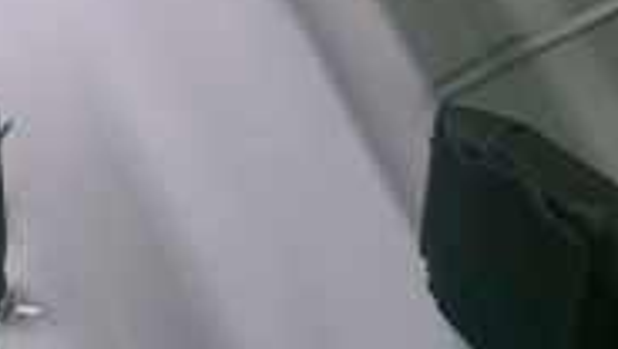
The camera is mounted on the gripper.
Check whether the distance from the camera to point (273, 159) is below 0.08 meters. No.
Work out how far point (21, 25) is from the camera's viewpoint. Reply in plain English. The camera is 0.162 meters from point (21, 25).
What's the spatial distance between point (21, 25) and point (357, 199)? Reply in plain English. Estimated: 0.089 meters.
